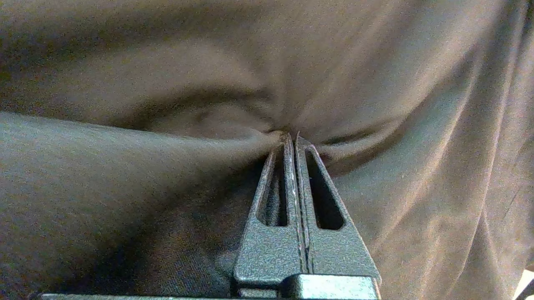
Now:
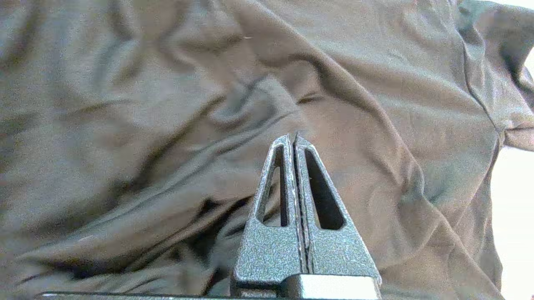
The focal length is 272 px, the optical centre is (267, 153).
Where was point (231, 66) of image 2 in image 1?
out of view
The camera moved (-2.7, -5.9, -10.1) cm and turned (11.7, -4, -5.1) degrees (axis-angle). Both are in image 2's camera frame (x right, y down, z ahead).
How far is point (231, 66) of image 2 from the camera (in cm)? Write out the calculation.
In image 1: out of view, so can't triangulate
Depth ≈ 18.9 cm
